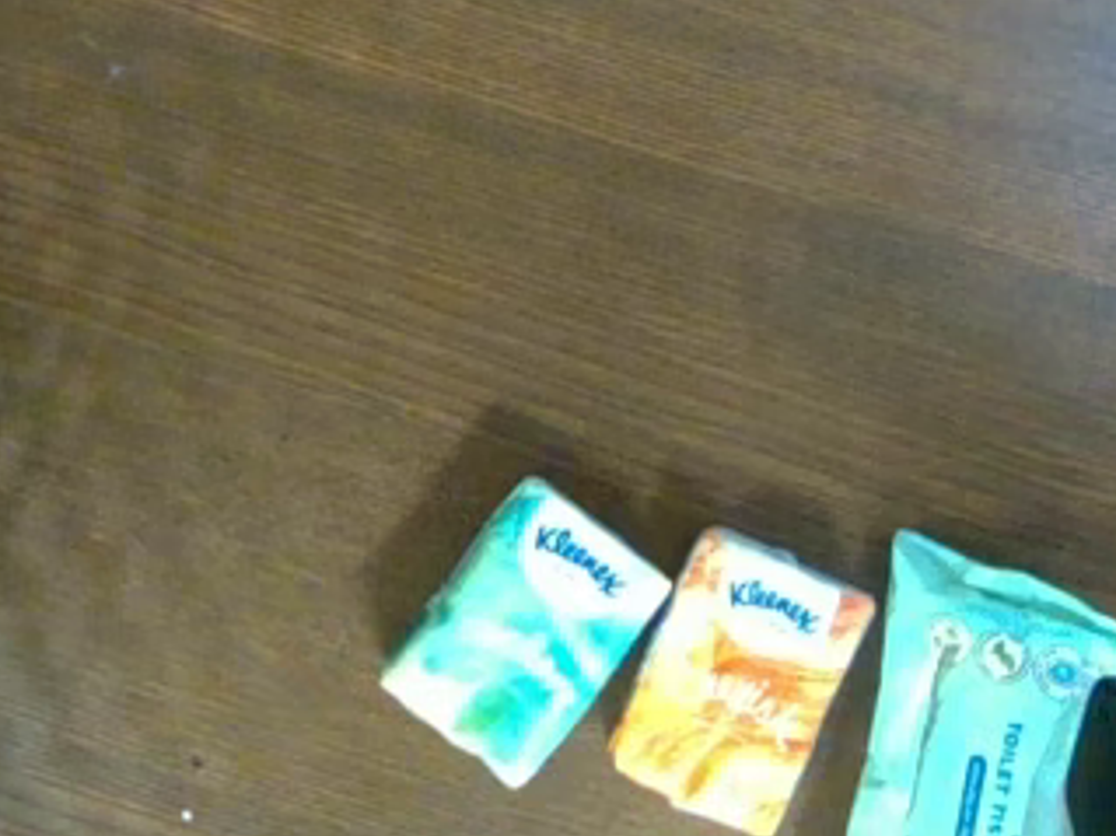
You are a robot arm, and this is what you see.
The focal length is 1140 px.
The physical width of the packet at 764,627 comes out to 5 cm.
The scene depth at the packet at 764,627 is 33 cm.
Lengthwise, the packet at 764,627 comes in at around 8 cm.
